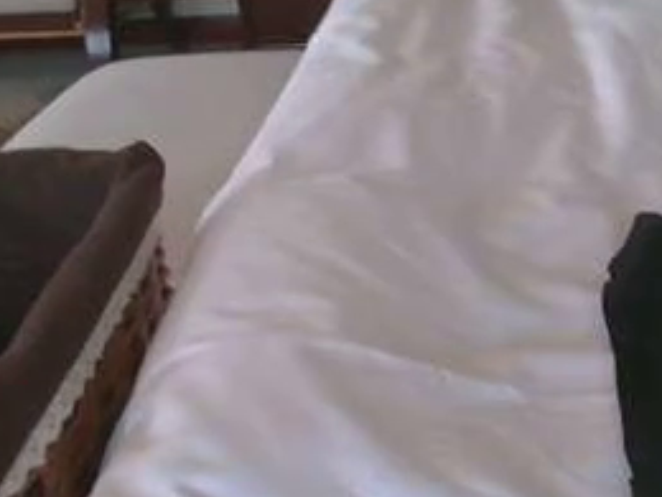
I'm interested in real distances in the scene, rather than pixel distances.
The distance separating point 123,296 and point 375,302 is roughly 13 centimetres.
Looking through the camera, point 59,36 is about 292 centimetres away.
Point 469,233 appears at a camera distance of 54 centimetres.
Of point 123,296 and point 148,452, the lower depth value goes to point 148,452.
